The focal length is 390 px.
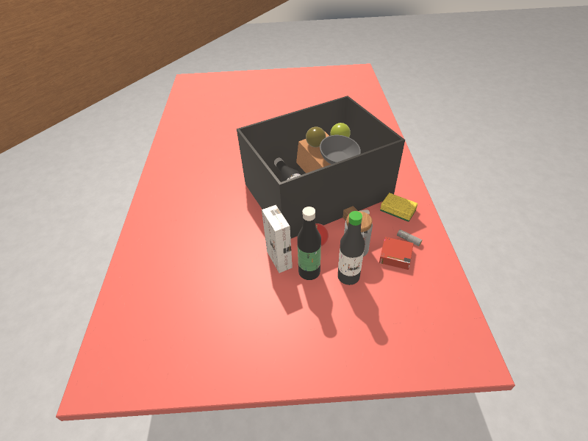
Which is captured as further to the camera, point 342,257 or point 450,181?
point 450,181

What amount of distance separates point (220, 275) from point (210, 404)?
0.340 m

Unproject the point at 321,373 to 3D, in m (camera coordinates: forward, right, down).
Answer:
(0.861, 0.062, 0.343)

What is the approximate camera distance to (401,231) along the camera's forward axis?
1.122 m

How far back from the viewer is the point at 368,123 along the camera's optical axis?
1.224 metres

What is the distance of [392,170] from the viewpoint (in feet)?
3.828

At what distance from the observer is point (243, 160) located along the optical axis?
4.032 ft

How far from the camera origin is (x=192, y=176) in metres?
1.365

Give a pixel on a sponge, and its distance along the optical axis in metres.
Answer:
(398, 206), 1.180 metres

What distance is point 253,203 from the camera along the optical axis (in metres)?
1.256

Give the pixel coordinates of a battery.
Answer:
(409,237)

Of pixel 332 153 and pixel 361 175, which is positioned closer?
pixel 361 175

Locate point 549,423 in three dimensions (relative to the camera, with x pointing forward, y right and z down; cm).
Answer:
(159.8, 106.0, 84.4)

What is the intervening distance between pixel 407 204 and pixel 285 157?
0.437 meters

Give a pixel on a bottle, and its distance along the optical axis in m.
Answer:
(309, 246), 0.939 m

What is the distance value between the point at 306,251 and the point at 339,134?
43.8 cm

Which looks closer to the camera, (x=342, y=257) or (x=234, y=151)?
(x=342, y=257)

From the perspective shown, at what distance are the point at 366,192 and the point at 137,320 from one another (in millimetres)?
731

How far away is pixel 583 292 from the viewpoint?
6.665ft

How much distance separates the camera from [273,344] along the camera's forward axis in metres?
0.913
